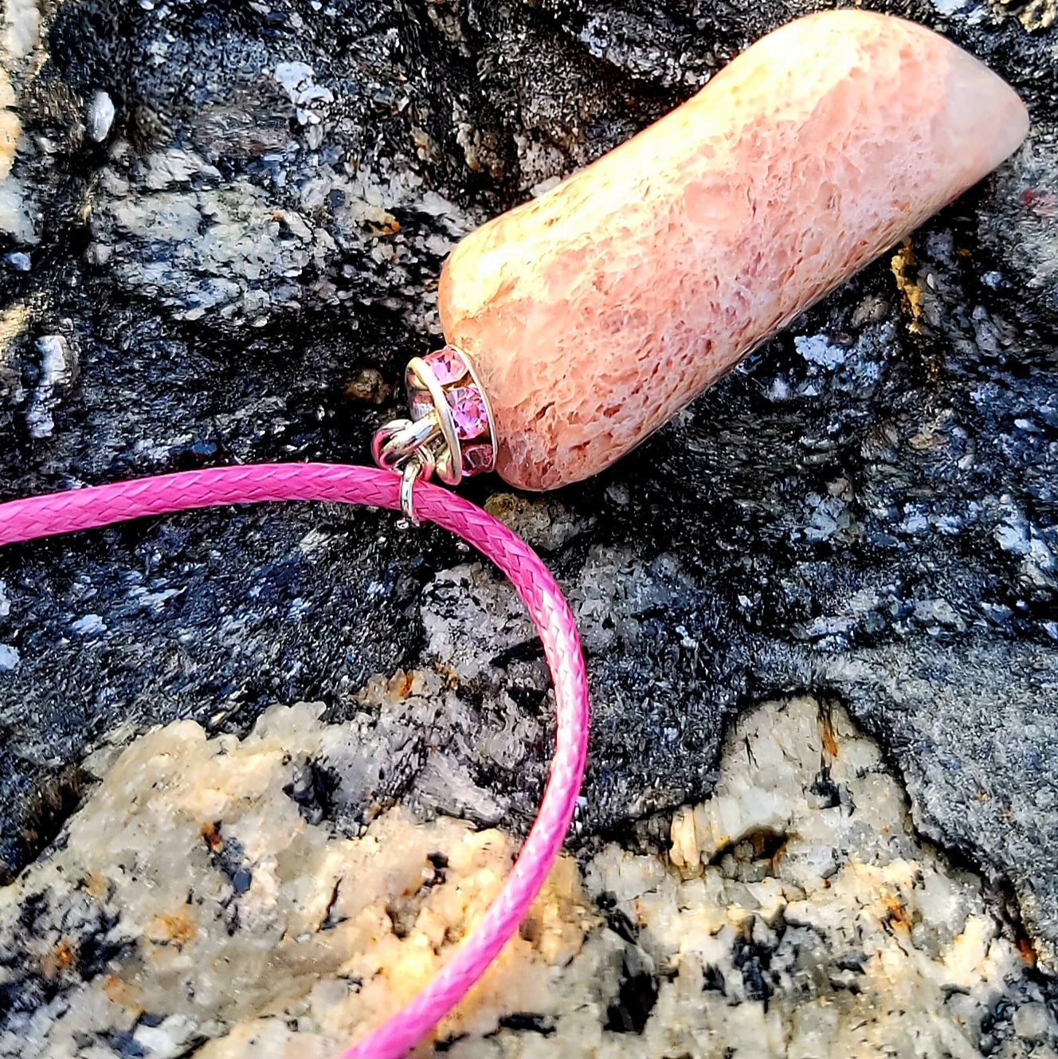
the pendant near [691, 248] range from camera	8 centimetres
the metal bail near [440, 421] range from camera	8 centimetres
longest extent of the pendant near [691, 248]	4 centimetres
